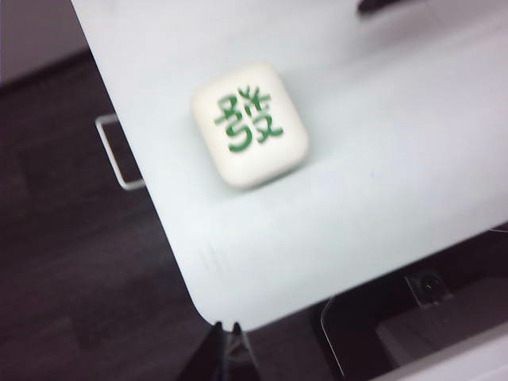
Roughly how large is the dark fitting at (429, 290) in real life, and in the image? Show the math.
Actual size ≈ 7.5 cm
Edges: (420, 272), (436, 303)
Apparent size = √((436 − 420)² + (303 − 272)²) = 35 px
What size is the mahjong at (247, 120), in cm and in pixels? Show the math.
Actual size ≈ 9.8 cm
Edges: (227, 76), (275, 178)
Apparent size = √((275 − 227)² + (178 − 76)²) = 113 px
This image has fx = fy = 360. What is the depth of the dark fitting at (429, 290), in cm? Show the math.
Distance = focal length × actual size / apparent size = 360 × 7.5 / 35 = 77.1 cm
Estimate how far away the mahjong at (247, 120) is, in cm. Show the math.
Distance = focal length × actual size / apparent size = 360 × 9.8 / 113 = 31.2 cm
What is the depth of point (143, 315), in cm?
101.1
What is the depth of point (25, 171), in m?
1.083
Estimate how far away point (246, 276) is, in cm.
34.9
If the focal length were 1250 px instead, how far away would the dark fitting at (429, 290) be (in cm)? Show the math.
Distance = focal length × actual size / apparent size = 1250 × 7.5 / 35 = 267.9 cm
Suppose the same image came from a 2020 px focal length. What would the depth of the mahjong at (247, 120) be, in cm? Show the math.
Distance = focal length × actual size / apparent size = 2020 × 9.8 / 113 = 175.2 cm
